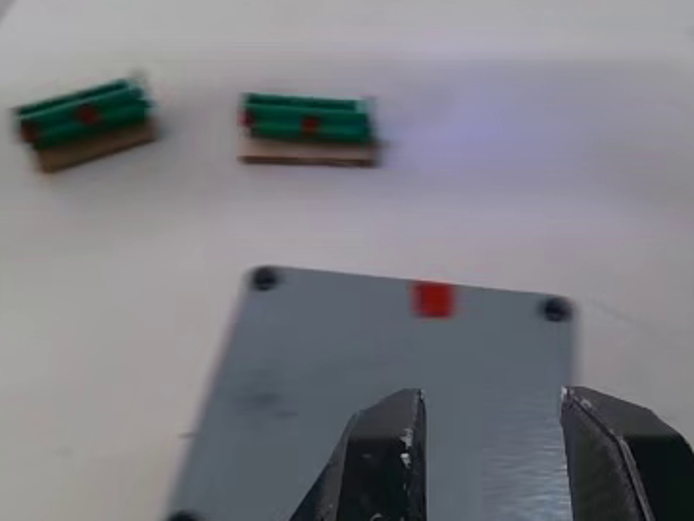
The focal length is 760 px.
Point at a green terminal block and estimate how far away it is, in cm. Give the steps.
Pixel: (89, 124)
Edges: (25, 142), (151, 108)
Size in the image = sqrt((151 - 25)^2 + (142 - 108)^2) = 131 px
Real size ≈ 4.5 cm
Depth = focal length * real size / size in the image = 760 * 4.5 / 131 = 26.1 cm
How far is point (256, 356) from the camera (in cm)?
16.0
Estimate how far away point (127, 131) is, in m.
0.275
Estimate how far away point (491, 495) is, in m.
0.142
